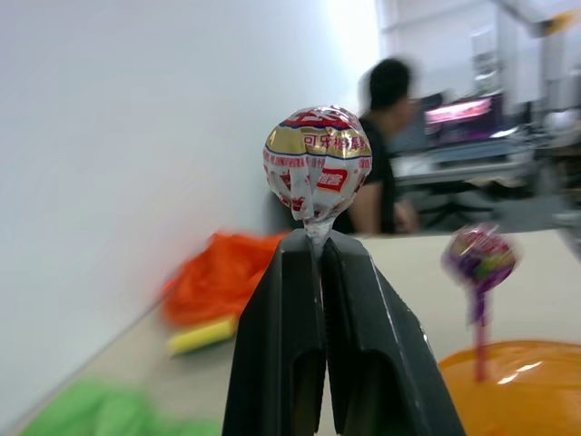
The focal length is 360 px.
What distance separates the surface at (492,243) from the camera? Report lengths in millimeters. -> About 155 mm.
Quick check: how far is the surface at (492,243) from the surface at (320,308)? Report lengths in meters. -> 0.123 m
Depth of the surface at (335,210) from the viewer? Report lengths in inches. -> I'd estimate 3.6 in.
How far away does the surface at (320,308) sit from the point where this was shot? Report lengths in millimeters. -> Maybe 64 mm.
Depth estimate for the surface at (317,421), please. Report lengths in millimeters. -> Around 68 mm.
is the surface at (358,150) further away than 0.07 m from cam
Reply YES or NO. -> YES
